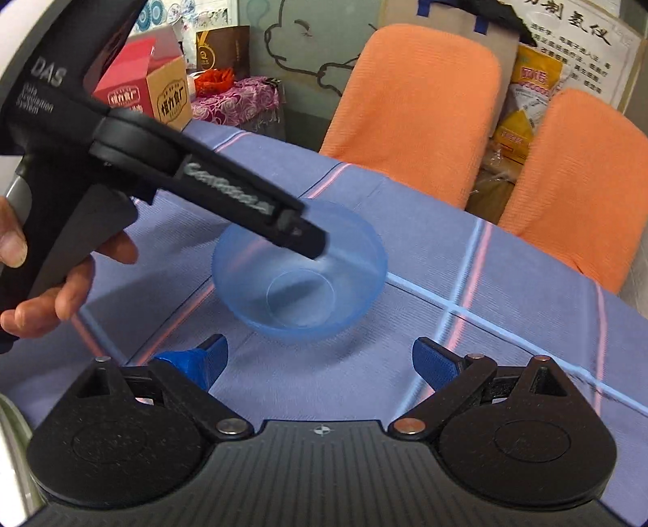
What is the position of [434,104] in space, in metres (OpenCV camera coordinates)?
(0.235, -0.344, 0.554)

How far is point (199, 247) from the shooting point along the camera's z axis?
0.751ft

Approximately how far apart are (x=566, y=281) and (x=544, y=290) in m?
0.040

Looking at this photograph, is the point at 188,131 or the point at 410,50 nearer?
the point at 188,131

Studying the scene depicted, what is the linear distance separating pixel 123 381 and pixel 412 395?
15.1cm

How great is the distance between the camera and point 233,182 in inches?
3.96

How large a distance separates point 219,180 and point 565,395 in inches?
5.08

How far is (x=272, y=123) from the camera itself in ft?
4.289

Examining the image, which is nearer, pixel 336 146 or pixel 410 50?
pixel 410 50

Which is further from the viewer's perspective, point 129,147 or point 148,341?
point 148,341

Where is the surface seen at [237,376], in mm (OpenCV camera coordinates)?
(-52, 66, 165)

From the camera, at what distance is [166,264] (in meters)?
0.216

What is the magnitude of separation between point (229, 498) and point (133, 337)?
0.595 ft

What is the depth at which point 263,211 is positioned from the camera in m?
0.111

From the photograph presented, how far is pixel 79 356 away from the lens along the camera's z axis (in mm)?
158

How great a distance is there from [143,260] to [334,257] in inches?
6.16

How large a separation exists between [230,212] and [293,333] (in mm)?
76

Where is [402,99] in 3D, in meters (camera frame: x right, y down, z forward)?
(0.174, -0.370, 0.589)

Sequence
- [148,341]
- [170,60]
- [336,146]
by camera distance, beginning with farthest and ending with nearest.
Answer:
[336,146]
[170,60]
[148,341]

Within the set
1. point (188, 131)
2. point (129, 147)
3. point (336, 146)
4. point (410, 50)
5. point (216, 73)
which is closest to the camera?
point (129, 147)

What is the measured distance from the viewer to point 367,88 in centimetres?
61.9

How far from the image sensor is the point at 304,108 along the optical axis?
4.399 feet

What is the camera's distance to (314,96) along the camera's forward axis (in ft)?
4.185
